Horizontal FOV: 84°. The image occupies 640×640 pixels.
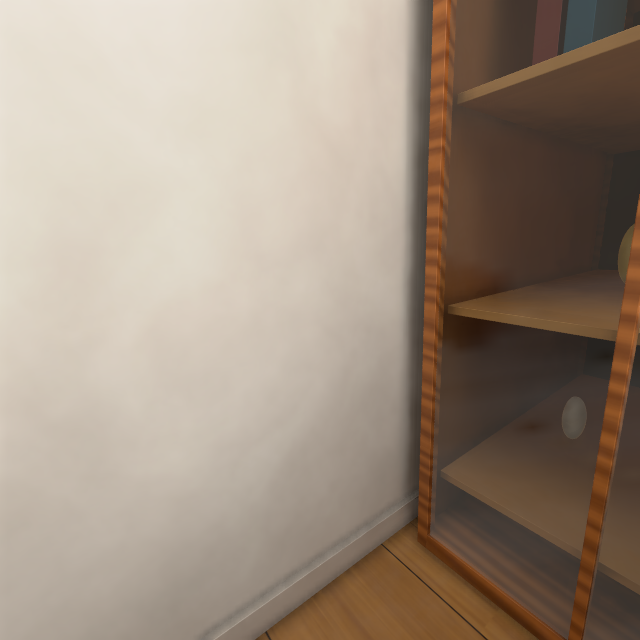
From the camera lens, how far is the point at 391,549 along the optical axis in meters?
1.033

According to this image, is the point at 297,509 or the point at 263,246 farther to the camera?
the point at 297,509

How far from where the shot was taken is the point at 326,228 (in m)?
0.770

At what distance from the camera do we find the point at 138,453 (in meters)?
0.610

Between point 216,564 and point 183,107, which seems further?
point 216,564

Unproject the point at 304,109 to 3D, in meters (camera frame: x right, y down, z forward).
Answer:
(-0.031, -0.416, 0.692)

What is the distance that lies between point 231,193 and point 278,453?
1.827ft

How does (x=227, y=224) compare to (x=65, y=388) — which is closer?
(x=65, y=388)

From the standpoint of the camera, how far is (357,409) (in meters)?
0.924

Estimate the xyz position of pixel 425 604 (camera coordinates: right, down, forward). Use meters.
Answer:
(0.264, 0.711, 0.876)

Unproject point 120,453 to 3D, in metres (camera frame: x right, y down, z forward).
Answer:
(-0.337, 0.225, 0.592)

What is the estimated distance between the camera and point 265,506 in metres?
0.794

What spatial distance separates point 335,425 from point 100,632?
57.9 centimetres

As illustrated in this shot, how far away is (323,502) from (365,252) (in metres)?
0.645

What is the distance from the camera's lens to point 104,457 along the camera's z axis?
0.578 metres

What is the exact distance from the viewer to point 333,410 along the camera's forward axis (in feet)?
2.862

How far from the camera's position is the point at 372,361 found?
36.55 inches

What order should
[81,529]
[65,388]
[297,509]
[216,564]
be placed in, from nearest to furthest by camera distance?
[65,388], [81,529], [216,564], [297,509]

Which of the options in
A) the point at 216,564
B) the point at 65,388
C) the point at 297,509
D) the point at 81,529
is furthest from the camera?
the point at 297,509

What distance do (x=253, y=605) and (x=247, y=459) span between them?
0.371m

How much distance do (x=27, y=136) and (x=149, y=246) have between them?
19.5 centimetres

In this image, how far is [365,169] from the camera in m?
0.809

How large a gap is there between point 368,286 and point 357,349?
6.34 inches
